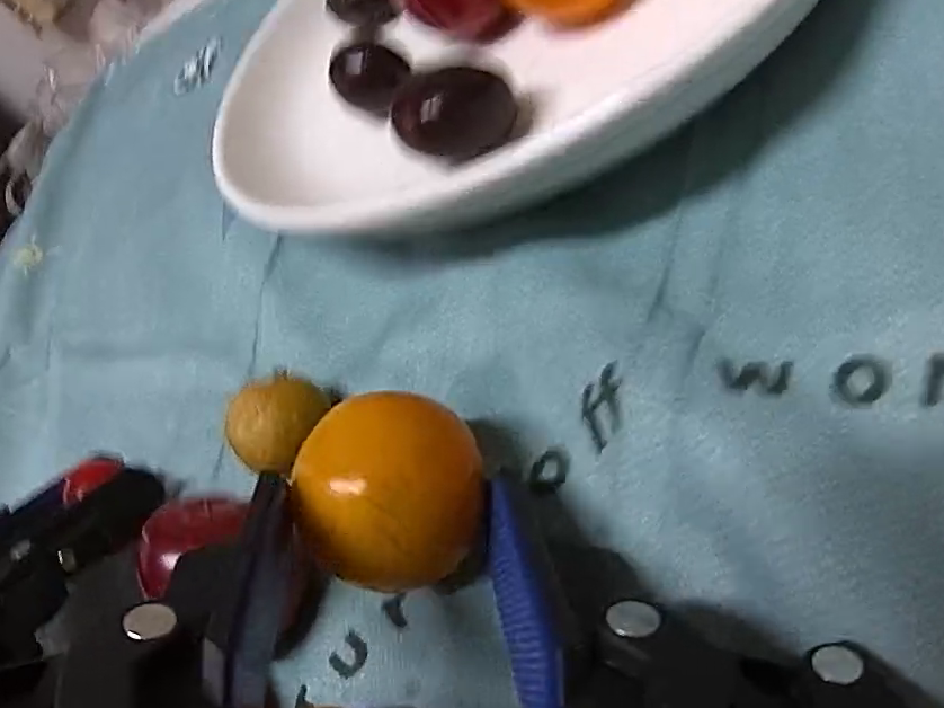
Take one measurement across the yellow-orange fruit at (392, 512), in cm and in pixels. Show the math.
True size: about 3.6 cm
Endpoints: (376, 391), (403, 590)
Size in the image = sqrt((403 - 376)^2 + (590 - 391)^2) = 201 px
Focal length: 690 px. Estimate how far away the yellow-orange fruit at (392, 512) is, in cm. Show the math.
Distance from the camera = focal length * true size / size in the image = 690 * 3.6 / 201 = 12.4 cm
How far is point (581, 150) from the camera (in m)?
0.124
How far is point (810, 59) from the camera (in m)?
0.127
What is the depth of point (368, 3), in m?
0.262
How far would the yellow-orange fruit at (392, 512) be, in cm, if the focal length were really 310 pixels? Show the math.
Distance from the camera = focal length * true size / size in the image = 310 * 3.6 / 201 = 5.6 cm
